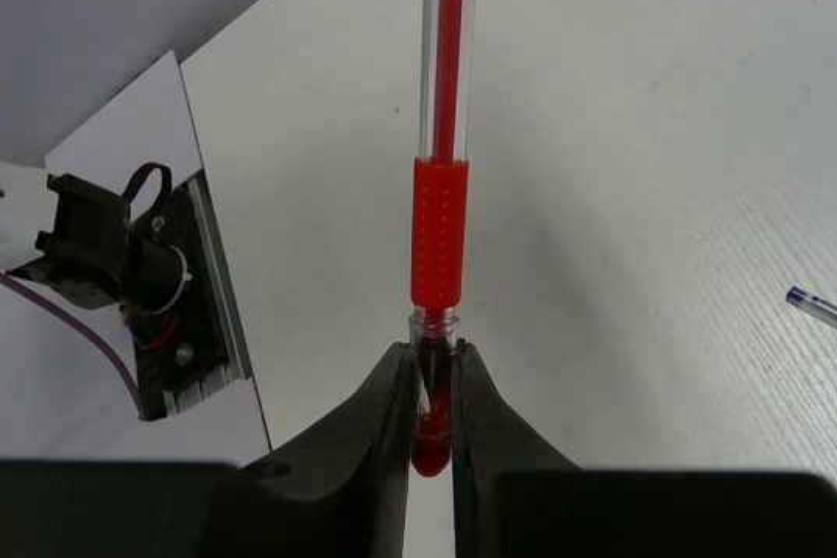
As far as I can tell, the red grip is 118mm from the camera.
The length of the red grip is about 29mm.
The true width of the red grip is 10mm.
The camera is separated from the blue pen by 343mm.
